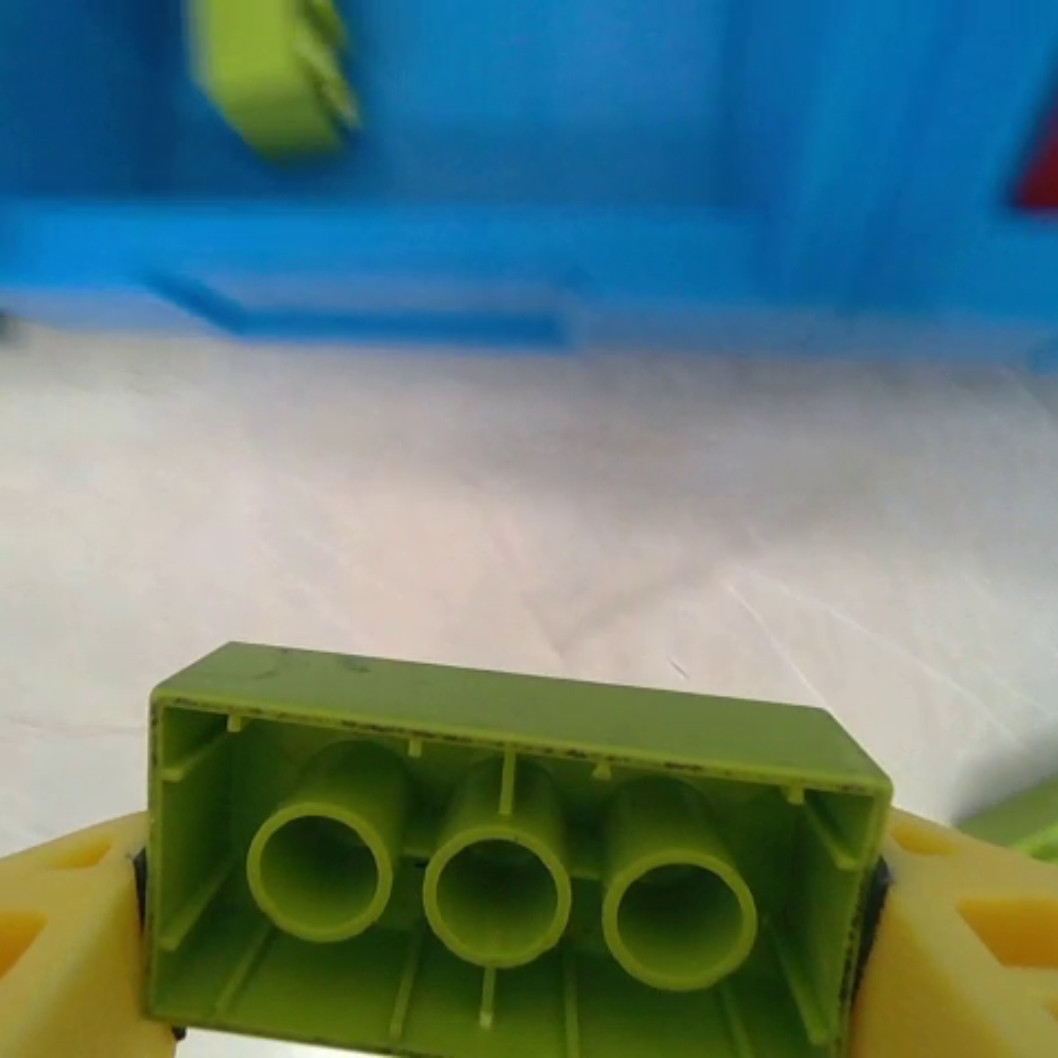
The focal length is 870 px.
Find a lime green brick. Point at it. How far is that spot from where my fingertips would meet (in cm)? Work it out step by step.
Where the fingertips would meet: pixel (492, 858), depth: about 9.3 cm
Lime green brick: pixel (428, 860), depth: about 8.3 cm
Forward = object depth - fingertip depth = 8.3 - 9.3 = -1.0 cm
Right of the fingertips: about -0.6 cm
Down from the fingertips: about -0.3 cm
Straight-line distance = sqrt(forward^2 + right^2 + down^2) = sqrt((-1.0)^2 + (-0.6)^2 + (-0.3)^2) = 1.2 cm
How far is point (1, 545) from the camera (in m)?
0.21
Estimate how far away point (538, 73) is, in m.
0.19
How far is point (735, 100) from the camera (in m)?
0.17
